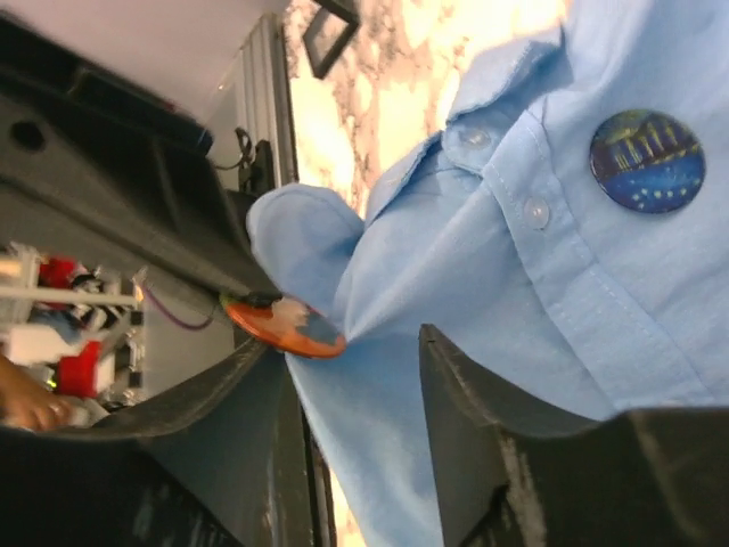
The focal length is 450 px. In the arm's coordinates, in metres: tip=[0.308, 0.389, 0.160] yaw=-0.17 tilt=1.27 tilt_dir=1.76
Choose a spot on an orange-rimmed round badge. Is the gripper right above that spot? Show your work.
Orange-rimmed round badge: pixel (289, 325)
Where the gripper would land: (349, 335)
Offset right in the image ~ 0.001 m
Offset up in the image ~ 0.001 m
Image right, in the arm's axes = (cos(yaw), sin(yaw)) = (cos(-0.17), sin(-0.17)) = (0.986, -0.169)
Image up, in the arm's axes = (-sin(yaw), cos(yaw)) = (0.169, 0.986)
Move = offset right * image right + offset up * image up = 0.001 * (0.986, -0.169) + 0.001 * (0.169, 0.986) = (0.001, 0.001) m
Goal = tip + move = (0.308, 0.389) + (0.001, 0.001) = (0.309, 0.390) m
Length of the move = sqrt(0.001**2 + 0.001**2) = 0.001 m
Lined up (within 0.02 m)? 0.001 < 0.02, so yes
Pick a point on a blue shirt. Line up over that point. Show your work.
Blue shirt: pixel (492, 238)
Where the gripper would land: (349, 335)
Offset right in the image ~ 0.005 m
Offset up in the image ~ 0.050 m
Image right, in the arm's axes = (cos(yaw), sin(yaw)) = (cos(-0.17), sin(-0.17)) = (0.986, -0.169)
Image up, in the arm's axes = (-sin(yaw), cos(yaw)) = (0.169, 0.986)
Move = offset right * image right + offset up * image up = 0.005 * (0.986, -0.169) + 0.050 * (0.169, 0.986) = (0.013, 0.048) m
Goal = tip + move = (0.308, 0.389) + (0.013, 0.048) = (0.321, 0.437) m
Length of the move = sqrt(0.013**2 + 0.048**2) = 0.050 m
Lined up before the move (within 0.02 m)? 0.050 >= 0.02, so no
